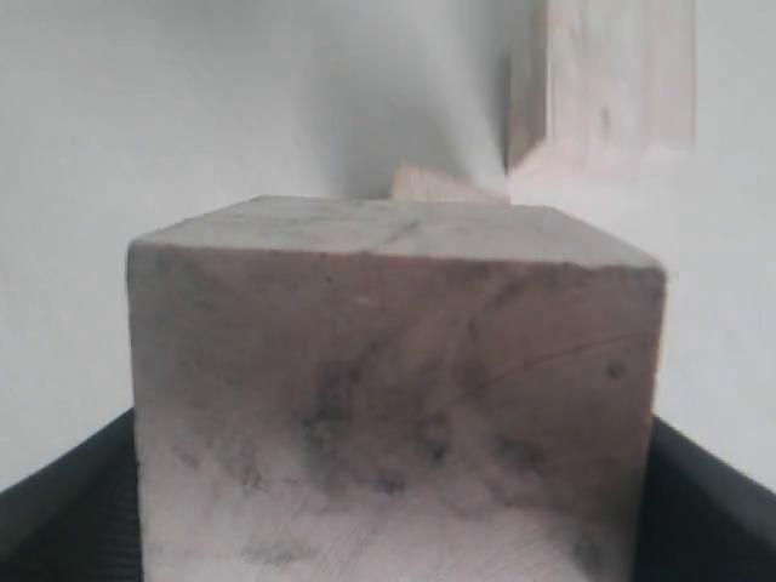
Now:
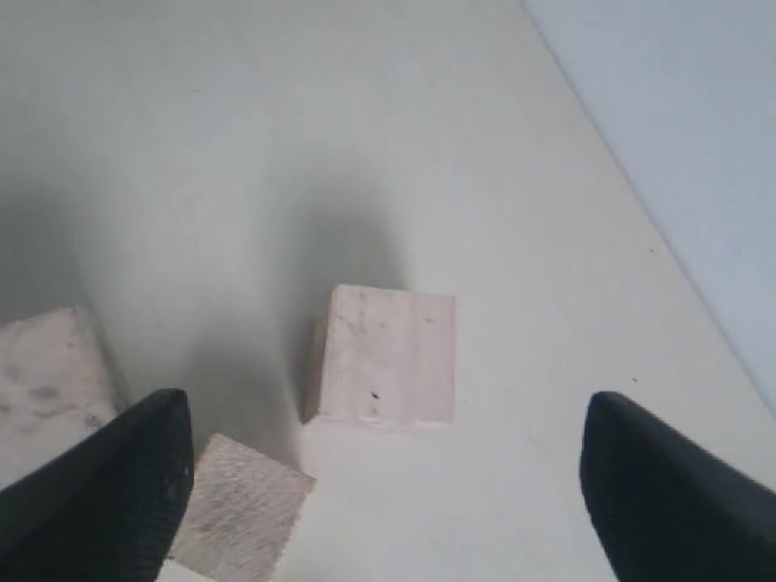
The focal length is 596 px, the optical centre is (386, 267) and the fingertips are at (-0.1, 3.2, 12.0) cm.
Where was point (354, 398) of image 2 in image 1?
[583, 120]
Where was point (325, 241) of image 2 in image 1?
out of view
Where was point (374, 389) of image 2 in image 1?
[603, 108]
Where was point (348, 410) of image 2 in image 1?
[577, 136]
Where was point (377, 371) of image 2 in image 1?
[606, 84]
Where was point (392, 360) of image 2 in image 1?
[621, 69]
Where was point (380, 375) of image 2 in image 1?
[609, 89]
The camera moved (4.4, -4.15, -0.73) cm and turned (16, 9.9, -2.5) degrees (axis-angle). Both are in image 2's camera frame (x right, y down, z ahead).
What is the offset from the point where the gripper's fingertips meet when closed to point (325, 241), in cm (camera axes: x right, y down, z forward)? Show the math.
In image 1: out of view, so can't triangulate
Estimated depth ~ 34.8 cm
Right of the camera = (x - centre x) * depth / focal length = (325 - 386) * 34.8 / 596 = -3.6 cm
Down from the camera = (y - centre y) * depth / focal length = (241 - 267) * 34.8 / 596 = -1.5 cm
From the fingertips = (right, down, depth) - fingertips = (-3.6, -1.5, 34.8) - (-0.1, 3.2, 12.0) = (-3.5, -4.7, 22.8) cm
Would the fingertips close on that exact spot? no
